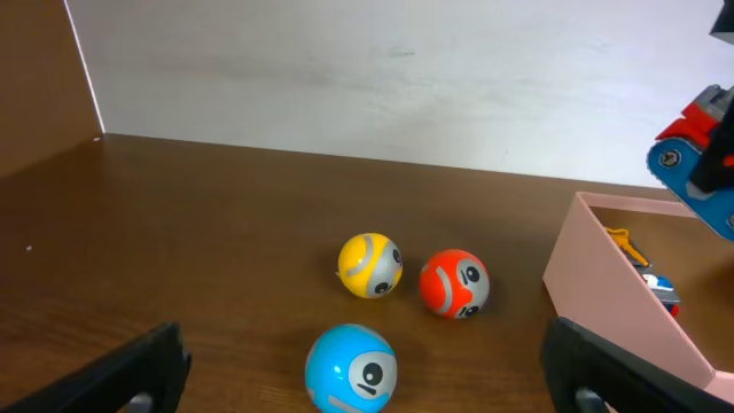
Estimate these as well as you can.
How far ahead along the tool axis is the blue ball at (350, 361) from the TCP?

about 3.4 inches

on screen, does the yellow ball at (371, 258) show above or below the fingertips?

above

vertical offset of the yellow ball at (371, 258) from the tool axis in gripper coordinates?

4.3 inches down

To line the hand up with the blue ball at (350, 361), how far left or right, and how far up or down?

0.4 inches left, then 4.2 inches down

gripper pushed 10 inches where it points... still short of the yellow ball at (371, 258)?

no

